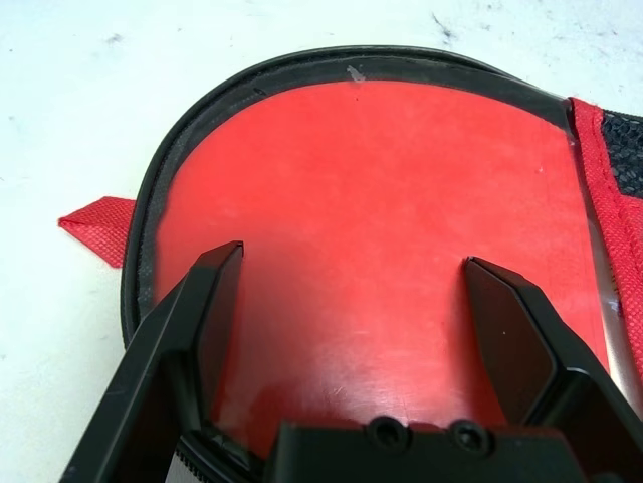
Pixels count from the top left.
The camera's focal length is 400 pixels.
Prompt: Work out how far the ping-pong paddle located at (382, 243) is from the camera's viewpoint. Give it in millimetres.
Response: Approximately 139 mm.

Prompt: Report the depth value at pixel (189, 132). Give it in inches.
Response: Approximately 6.1 in.

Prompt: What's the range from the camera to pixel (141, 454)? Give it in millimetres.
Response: Approximately 68 mm.

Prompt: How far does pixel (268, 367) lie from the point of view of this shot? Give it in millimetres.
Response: Approximately 118 mm.

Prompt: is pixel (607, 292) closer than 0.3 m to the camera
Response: Yes.

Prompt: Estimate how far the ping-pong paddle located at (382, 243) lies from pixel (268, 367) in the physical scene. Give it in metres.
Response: Approximately 0.056 m.

